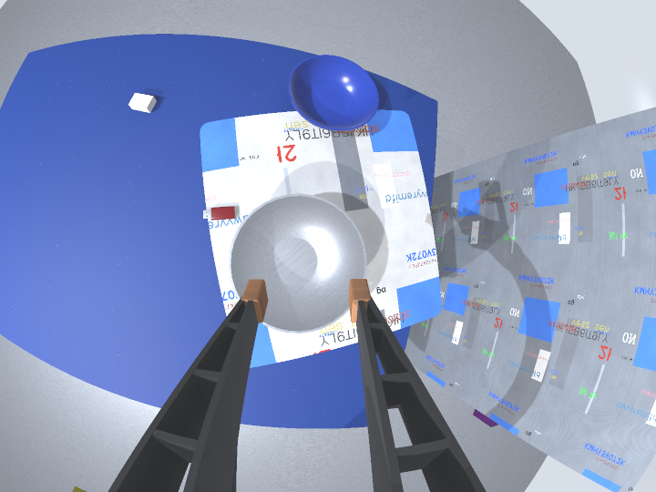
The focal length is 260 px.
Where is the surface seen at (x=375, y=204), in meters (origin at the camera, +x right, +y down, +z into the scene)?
(0.077, -0.067, 0.413)

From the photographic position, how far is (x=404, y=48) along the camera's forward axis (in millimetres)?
1356

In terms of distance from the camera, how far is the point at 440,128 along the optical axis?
4.614ft

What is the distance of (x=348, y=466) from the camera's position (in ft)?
4.161

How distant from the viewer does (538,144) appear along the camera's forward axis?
466 millimetres

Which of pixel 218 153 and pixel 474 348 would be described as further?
pixel 474 348

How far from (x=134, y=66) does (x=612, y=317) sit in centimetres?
96.2

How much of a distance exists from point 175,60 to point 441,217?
867mm

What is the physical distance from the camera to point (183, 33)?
1.006 meters

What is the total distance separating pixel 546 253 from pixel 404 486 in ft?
6.953

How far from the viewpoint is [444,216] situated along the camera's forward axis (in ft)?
2.713

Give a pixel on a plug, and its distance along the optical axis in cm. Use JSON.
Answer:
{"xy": [220, 213], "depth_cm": 34.5}

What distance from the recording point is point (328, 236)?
0.376 m

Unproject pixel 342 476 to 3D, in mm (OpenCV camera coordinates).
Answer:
(93, 1526, 1259)

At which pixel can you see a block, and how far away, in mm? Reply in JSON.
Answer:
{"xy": [142, 102], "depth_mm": 298}

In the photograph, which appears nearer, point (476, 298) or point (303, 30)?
point (476, 298)

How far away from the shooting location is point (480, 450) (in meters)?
1.600

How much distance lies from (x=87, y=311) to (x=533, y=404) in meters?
0.858

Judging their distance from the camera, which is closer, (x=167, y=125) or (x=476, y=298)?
(x=167, y=125)

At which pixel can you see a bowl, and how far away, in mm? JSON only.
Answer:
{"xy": [299, 261], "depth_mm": 379}
